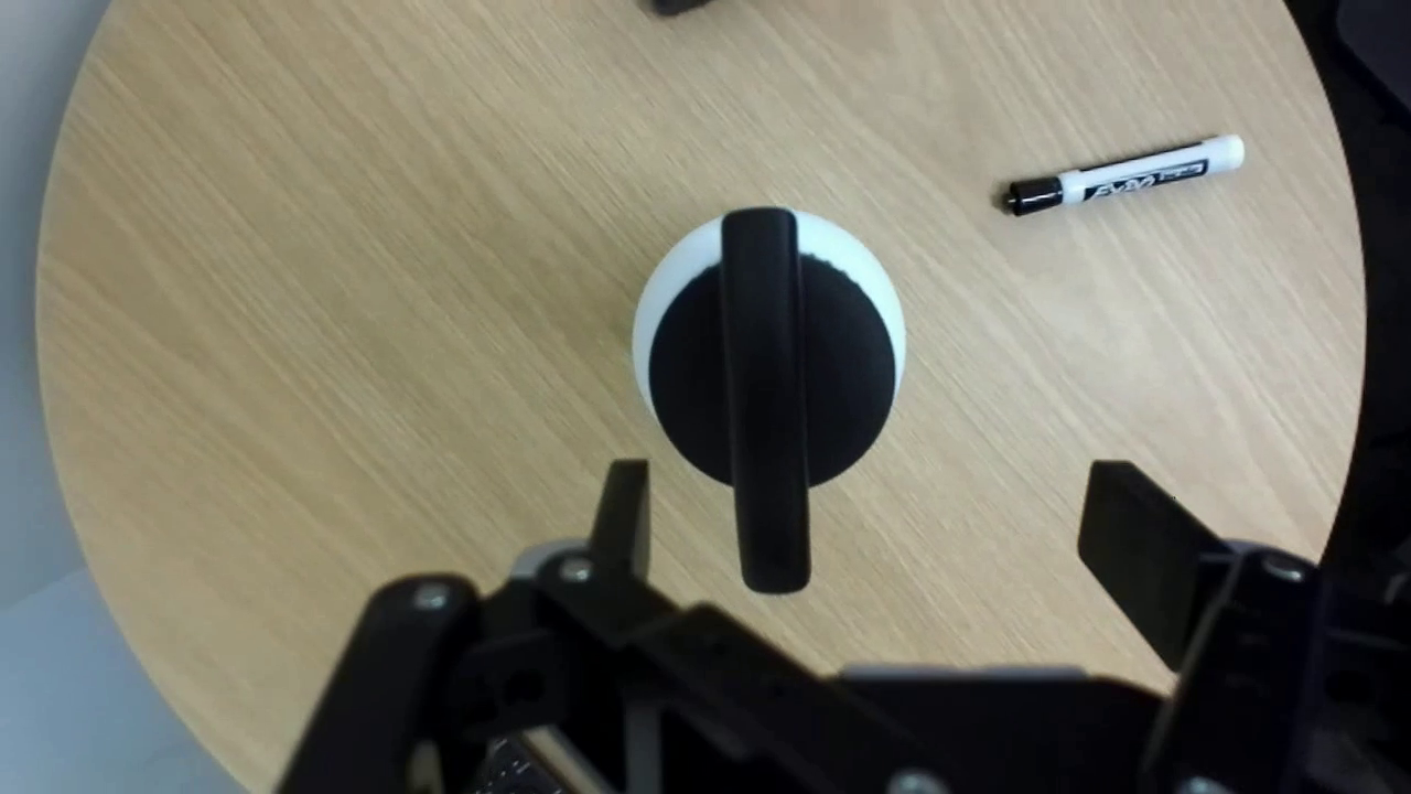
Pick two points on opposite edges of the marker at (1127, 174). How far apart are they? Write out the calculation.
Physical size ≈ 12.1 cm
Endpoints: (1005, 201), (1244, 149)
Size in the image = sqrt((1244 - 1005)^2 + (201 - 149)^2) = 245 px
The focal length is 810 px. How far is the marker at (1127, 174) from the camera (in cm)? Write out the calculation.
Distance = focal length * physical size / size in the image = 810 * 12.1 / 245 = 40.0 cm
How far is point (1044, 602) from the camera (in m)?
0.488
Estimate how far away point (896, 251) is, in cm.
44.6
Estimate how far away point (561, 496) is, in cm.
48.2
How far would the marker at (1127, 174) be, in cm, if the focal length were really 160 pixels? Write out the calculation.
Distance = focal length * physical size / size in the image = 160 * 12.1 / 245 = 7.9 cm
